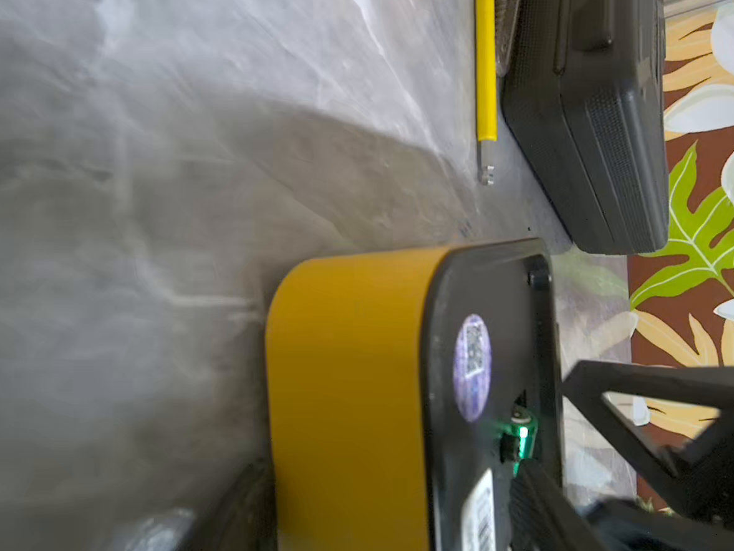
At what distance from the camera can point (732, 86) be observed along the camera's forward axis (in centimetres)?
52.9

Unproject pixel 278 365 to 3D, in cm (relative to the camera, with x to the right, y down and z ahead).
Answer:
(-1.8, 1.7, 9.1)

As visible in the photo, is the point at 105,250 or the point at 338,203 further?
the point at 338,203

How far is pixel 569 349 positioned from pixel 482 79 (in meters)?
0.216

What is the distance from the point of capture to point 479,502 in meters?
0.093

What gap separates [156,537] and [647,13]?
0.316m

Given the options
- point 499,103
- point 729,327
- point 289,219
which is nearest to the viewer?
point 289,219

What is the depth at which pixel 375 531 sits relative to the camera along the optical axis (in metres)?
0.081

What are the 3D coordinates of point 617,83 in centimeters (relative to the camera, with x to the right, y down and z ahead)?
(11.5, -8.3, 18.1)

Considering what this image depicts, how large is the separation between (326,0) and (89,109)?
75 mm

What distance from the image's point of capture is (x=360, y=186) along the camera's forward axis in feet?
0.428

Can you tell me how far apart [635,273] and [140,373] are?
0.697 metres

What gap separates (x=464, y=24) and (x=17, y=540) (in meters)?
0.213

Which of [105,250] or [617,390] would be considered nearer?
[105,250]

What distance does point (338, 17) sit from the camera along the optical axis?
123 mm

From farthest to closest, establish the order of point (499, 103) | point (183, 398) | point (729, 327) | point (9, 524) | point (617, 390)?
point (729, 327) → point (499, 103) → point (617, 390) → point (183, 398) → point (9, 524)

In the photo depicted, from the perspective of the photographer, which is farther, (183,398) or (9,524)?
(183,398)

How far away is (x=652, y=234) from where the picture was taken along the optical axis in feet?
0.925

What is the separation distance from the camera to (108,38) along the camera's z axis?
0.251ft

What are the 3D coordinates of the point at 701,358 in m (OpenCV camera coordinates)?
(0.471, 0.108, 0.569)

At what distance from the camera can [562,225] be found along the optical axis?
31.2 centimetres

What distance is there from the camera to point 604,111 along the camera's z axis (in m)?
0.190
